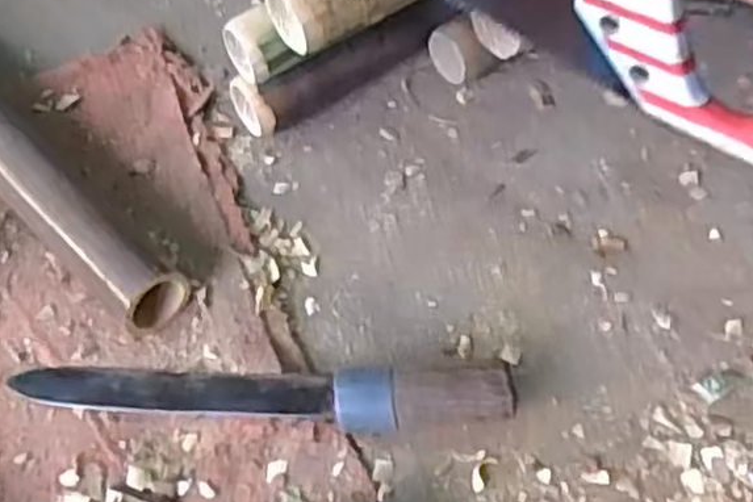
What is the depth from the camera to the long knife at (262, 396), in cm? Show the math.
Edge pixels: (15, 392), (515, 389)
Physical size across the view ≈ 31.8 cm
Apparent size = sqrt((515 - 15)^2 + (392 - 389)^2) = 500 px
Focal length ≈ 900 px
Distance from the camera = focal length * physical size / apparent size = 900 * 31.8 / 500 = 57.2 cm
